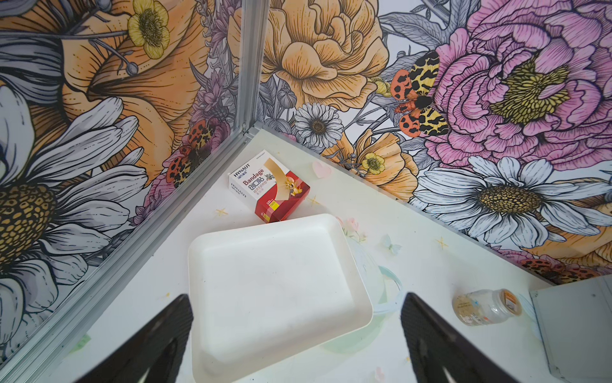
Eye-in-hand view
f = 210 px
Point (175,169) lies at roughly 43.4 cm from the camera.
Point (414,228) lies at roughly 52.6 cm from the camera.
Point (312,149) lies at roughly 60.9 cm from the camera.
